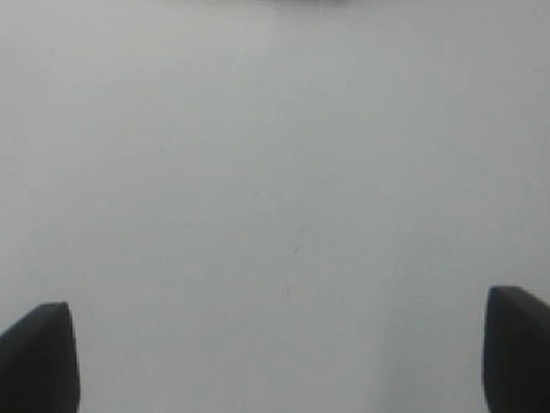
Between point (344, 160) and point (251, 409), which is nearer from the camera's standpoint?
point (251, 409)

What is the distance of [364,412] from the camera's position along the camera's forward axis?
326 mm

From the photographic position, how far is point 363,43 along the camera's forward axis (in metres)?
0.400

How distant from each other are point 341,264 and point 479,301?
0.069 m

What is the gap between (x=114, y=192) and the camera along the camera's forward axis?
1.232ft

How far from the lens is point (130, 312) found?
350 mm

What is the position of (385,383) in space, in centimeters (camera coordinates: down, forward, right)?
(8.3, 33.0, 5.2)

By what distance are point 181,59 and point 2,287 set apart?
16.2cm

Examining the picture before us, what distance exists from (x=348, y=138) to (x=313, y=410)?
5.66 inches

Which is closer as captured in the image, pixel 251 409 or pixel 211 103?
pixel 251 409

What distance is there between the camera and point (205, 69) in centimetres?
40.1

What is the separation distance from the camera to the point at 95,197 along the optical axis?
1.229 ft

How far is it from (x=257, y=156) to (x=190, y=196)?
4.3cm

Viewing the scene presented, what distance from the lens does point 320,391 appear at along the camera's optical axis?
0.330m

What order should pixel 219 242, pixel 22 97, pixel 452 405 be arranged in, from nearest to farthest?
pixel 452 405
pixel 219 242
pixel 22 97

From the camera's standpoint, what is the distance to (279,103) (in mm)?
389

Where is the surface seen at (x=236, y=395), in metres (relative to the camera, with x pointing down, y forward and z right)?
(0.090, 0.332, -0.019)

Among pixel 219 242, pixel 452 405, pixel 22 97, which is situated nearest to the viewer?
pixel 452 405

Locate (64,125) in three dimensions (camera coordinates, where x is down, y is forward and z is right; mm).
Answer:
(-47, 393, -121)

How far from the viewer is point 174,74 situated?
40.1cm

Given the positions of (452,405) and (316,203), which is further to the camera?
(316,203)

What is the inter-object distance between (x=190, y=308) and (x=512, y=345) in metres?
0.254

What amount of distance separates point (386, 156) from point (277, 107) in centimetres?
6.8
